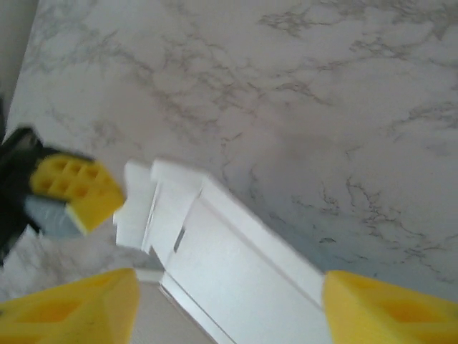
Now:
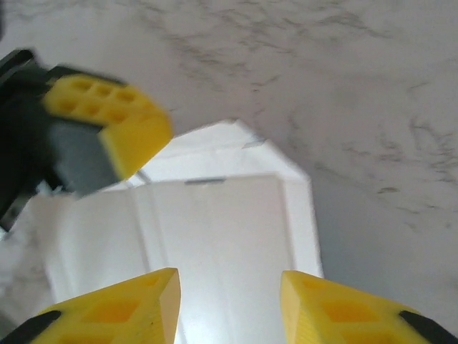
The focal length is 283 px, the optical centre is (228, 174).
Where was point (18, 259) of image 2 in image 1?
[31, 280]
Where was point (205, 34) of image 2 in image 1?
[185, 92]
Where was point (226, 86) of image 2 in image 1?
[200, 139]
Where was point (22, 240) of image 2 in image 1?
[35, 263]
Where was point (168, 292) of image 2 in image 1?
on the gripper
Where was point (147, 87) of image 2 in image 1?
[138, 135]
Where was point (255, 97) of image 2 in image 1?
[223, 150]
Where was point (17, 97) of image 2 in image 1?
[12, 183]
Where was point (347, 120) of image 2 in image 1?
[296, 176]
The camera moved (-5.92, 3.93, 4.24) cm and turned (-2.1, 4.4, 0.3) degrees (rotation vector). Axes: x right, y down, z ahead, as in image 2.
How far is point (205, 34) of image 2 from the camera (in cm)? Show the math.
Same point in image 1: (185, 92)
Lens distortion: small
With the camera's turn undone = (185, 92) rotated by (2.1, -4.4, -0.3) degrees = (161, 80)
Disparity in y = 80 - 34 = 46 px
Pixels from centre = 80 - 174 = -94 px
Depth = (focal length × move down - pixels from centre × move ahead) / disparity = (283 × 3.93 - (-94) × 4.24) / 46 = (1112.19 - (-398.56)) / 46 = 1510.75 / 46 = 32.8 cm
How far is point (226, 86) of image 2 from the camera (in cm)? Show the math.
Same point in image 1: (200, 139)
Lens distortion: small
With the camera's turn undone = (200, 139) rotated by (2.1, -4.4, -0.3) degrees = (177, 128)
Disparity in x = 177 - 226 = -49 px
Pixels from centre = 177 - 228 = -51 px
Depth = (focal length × move right - pixels from centre × move ahead) / disparity = (283 × (-5.92) - (-51) × 4.24) / (-49) = (-1675.36 - (-216.24)) / (-49) = -1459.12 / (-49) = 29.8 cm
